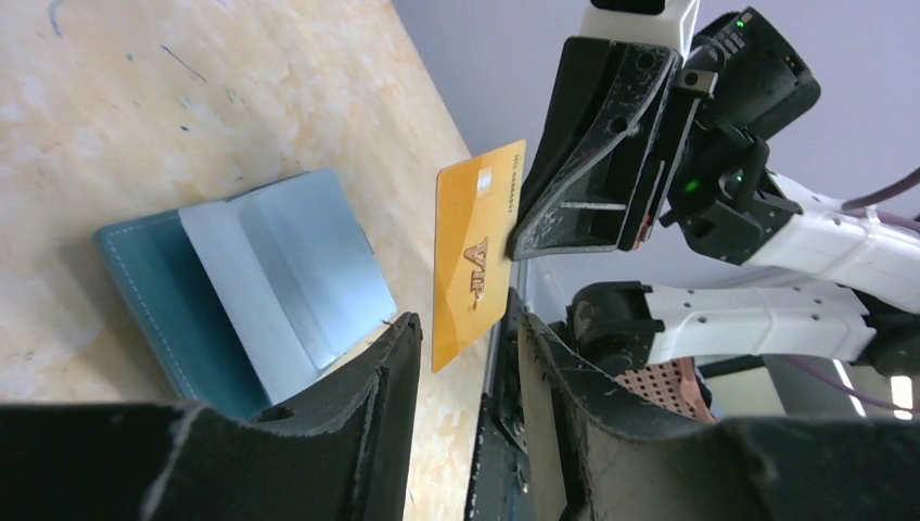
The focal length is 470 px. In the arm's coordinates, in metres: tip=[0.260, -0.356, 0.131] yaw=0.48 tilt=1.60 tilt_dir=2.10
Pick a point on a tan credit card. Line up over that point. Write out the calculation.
Tan credit card: pixel (481, 183)
Going straight down, the gripper lands at: (220, 411)
Offset right in the picture ≈ -0.013 m (measured in the arm's xy plane; from this camera angle, the point appears right of the landing spot)
Offset up in the picture ≈ 0.046 m
Picture right, in the arm's axes = (cos(yaw), sin(yaw)) = (cos(0.48), sin(0.48)) = (0.887, 0.462)
Picture up, in the arm's axes = (-sin(yaw), cos(yaw)) = (-0.462, 0.887)
Move = offset right × picture right + offset up × picture up = -0.013 × (0.887, 0.462) + 0.046 × (-0.462, 0.887) = (-0.033, 0.035) m
Goal = tip + move = (0.260, -0.356) + (-0.033, 0.035) = (0.227, -0.321) m
Length of the move = √((-0.033)² + 0.035²) = 0.048 m
Already lined up (within 0.02 m)? 0.048 ≥ 0.02, so no
